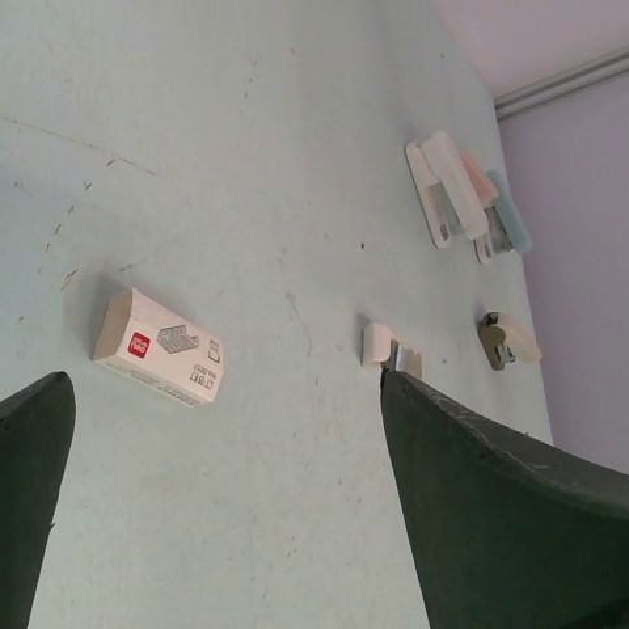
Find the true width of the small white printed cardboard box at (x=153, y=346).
3 cm.
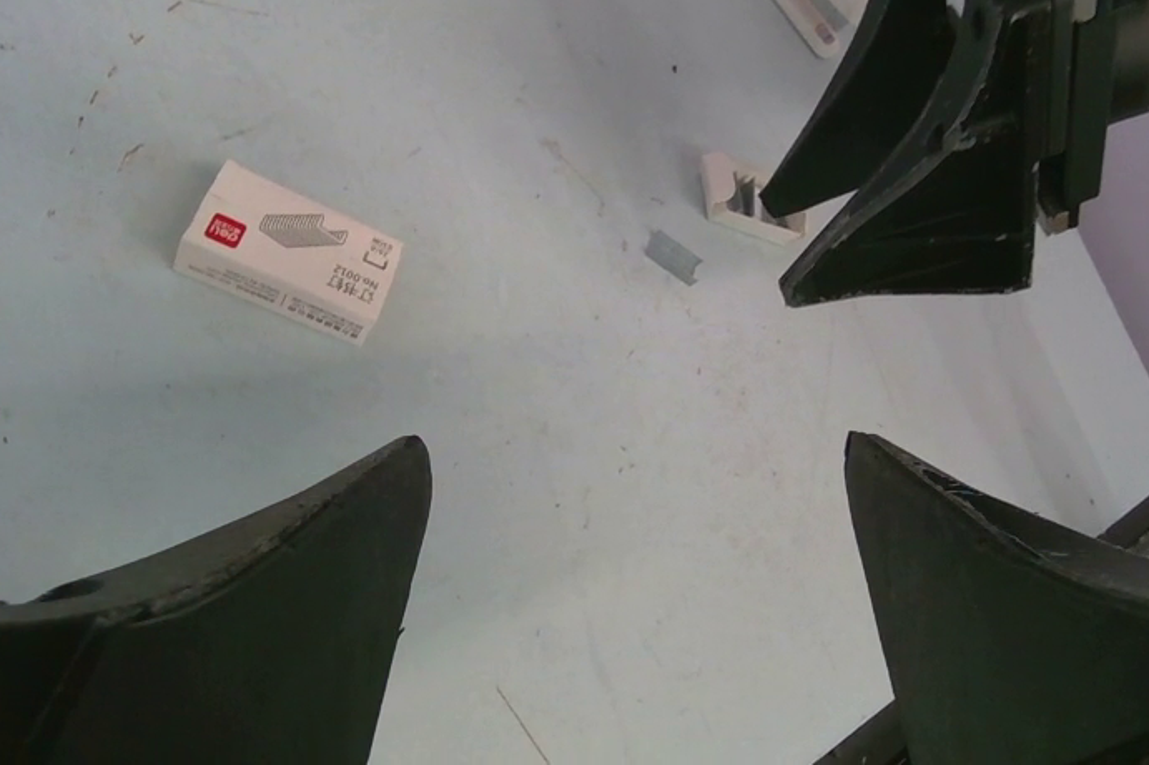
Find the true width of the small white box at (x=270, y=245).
3 cm.
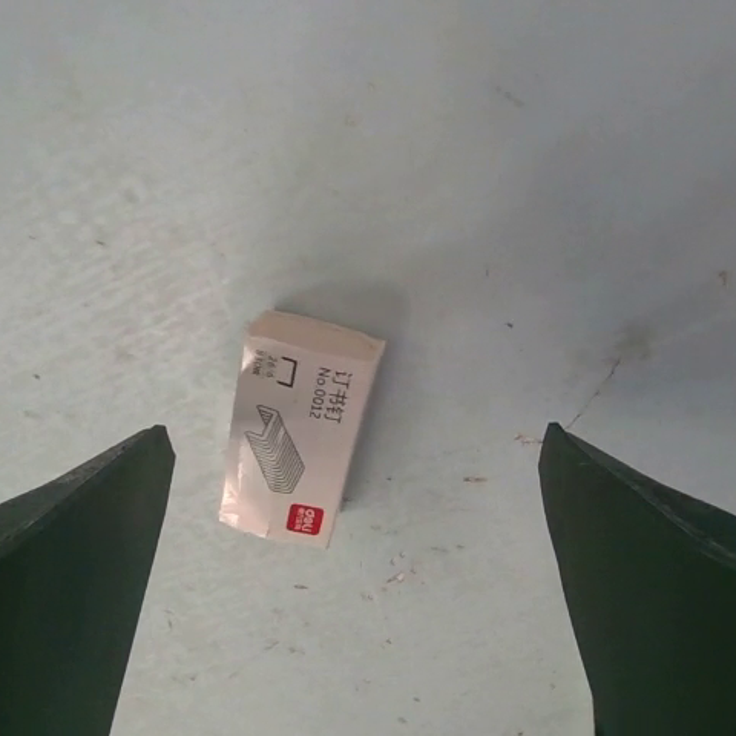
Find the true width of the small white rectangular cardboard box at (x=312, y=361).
3 cm.
